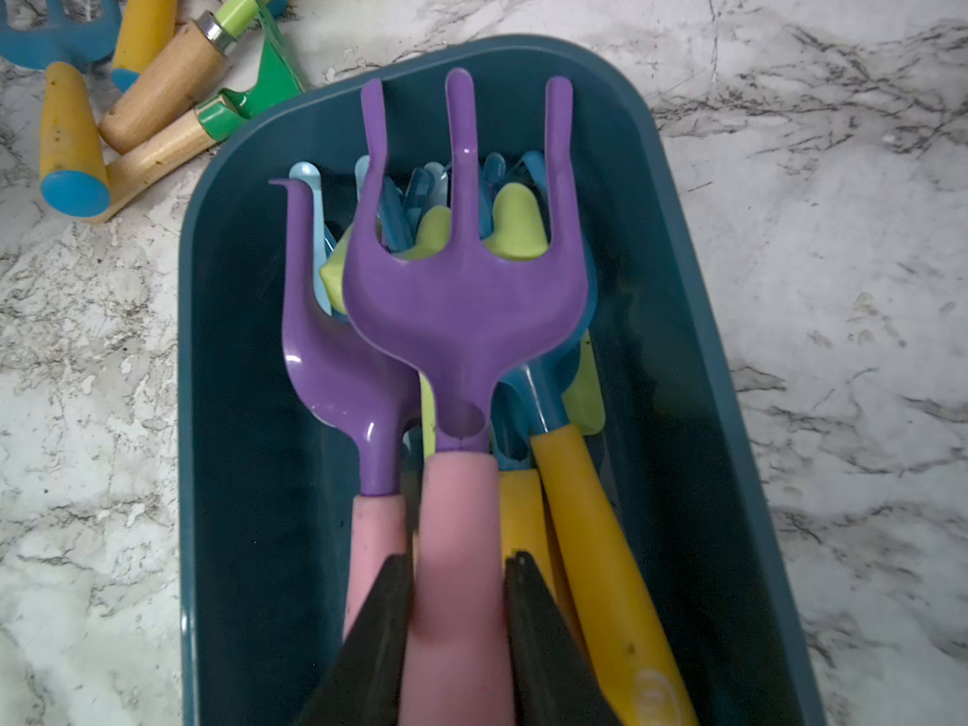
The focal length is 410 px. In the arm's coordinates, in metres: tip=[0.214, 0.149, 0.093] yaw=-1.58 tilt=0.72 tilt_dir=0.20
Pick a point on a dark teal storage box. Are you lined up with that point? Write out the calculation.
Dark teal storage box: pixel (190, 373)
Going straight down, the gripper lands at: (459, 582)
Error right in the picture ≈ -0.096 m
Error up in the picture ≈ 0.051 m
Picture right, in the arm's axes = (cos(yaw), sin(yaw)) = (cos(-1.58), sin(-1.58)) = (-0.009, -1.000)
Picture up, in the arm's axes = (-sin(yaw), cos(yaw)) = (1.000, -0.009)
Move = error right × picture right + error up × picture up = -0.096 × (-0.009, -1.000) + 0.051 × (1.000, -0.009) = (0.052, 0.096) m
Target = tip + move = (0.214, 0.149) + (0.052, 0.096) = (0.266, 0.245) m
Length of the move = √(0.052² + 0.096²) = 0.109 m
Lined up (within 0.02 m)? 0.109 ≥ 0.02, so no
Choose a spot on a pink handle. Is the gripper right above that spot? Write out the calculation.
Pink handle: pixel (459, 542)
Going straight down, the gripper lands at: (459, 582)
Error right in the picture ≈ 0.002 m
Error up in the picture ≈ 0.011 m
Picture right, in the arm's axes = (cos(yaw), sin(yaw)) = (cos(-1.58), sin(-1.58)) = (-0.009, -1.000)
Picture up, in the arm's axes = (-sin(yaw), cos(yaw)) = (1.000, -0.009)
Move = error right × picture right + error up × picture up = 0.002 × (-0.009, -1.000) + 0.011 × (1.000, -0.009) = (0.011, -0.002) m
Target = tip + move = (0.214, 0.149) + (0.011, -0.002) = (0.225, 0.147) m
Length of the move = √(0.011² + (-0.002)²) = 0.011 m
Lined up (within 0.02 m)? 0.011 < 0.02, so yes
